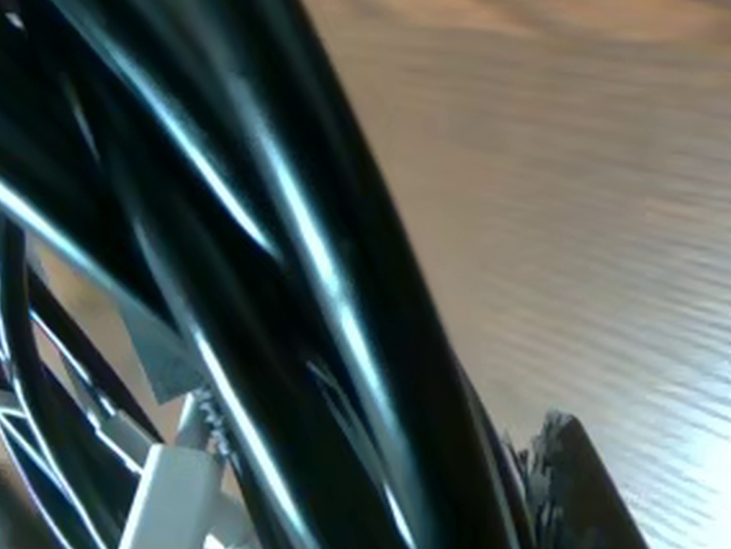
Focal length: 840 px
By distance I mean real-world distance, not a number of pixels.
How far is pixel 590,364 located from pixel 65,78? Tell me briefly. Somewhere around 204 mm.
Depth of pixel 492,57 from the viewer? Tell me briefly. Looks like 266 mm.
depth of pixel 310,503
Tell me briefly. 67 mm or so.
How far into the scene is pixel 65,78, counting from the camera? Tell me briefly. 72 mm, roughly.
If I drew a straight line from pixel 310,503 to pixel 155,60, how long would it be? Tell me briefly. About 36 mm.
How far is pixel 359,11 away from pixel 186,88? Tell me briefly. It comes to 267 mm.
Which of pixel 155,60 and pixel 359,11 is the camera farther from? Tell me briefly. pixel 359,11
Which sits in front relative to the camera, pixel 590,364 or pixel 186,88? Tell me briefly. Should be pixel 186,88.
